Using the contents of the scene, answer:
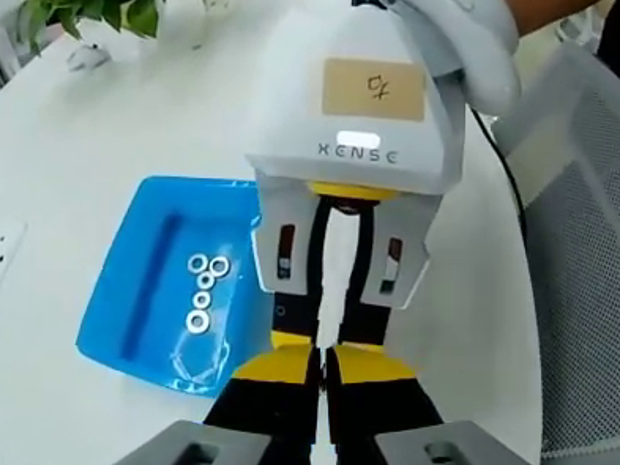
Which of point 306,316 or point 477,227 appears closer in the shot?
point 306,316

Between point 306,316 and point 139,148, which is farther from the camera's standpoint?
point 139,148

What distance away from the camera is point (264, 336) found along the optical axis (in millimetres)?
251

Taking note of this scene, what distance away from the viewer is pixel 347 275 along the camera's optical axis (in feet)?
0.911

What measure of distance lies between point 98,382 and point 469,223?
1.217 ft

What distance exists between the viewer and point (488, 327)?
0.241 meters

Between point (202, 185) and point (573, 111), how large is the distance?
15.43 inches

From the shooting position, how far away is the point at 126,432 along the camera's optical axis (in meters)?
0.203

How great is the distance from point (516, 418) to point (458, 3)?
276 mm

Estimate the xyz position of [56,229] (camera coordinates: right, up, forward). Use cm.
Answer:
(-30.2, -0.6, 31.3)

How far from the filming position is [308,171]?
0.270 ft

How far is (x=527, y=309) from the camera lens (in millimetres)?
244

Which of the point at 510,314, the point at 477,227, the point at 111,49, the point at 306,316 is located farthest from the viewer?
the point at 111,49

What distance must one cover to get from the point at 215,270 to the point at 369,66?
9.51 inches

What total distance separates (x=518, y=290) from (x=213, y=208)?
28.5 centimetres

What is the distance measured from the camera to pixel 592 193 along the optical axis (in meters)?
0.244

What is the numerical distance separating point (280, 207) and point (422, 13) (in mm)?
102

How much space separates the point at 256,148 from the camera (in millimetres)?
82

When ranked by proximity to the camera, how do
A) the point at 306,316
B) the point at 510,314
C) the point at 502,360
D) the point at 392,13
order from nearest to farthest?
the point at 392,13 < the point at 306,316 < the point at 502,360 < the point at 510,314

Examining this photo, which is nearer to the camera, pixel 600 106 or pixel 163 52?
pixel 600 106

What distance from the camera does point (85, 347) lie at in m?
0.195

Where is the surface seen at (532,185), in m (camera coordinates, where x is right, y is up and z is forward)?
(0.266, 0.050, 0.333)

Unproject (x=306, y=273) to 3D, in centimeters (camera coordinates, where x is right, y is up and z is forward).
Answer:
(-0.2, -2.0, 15.8)
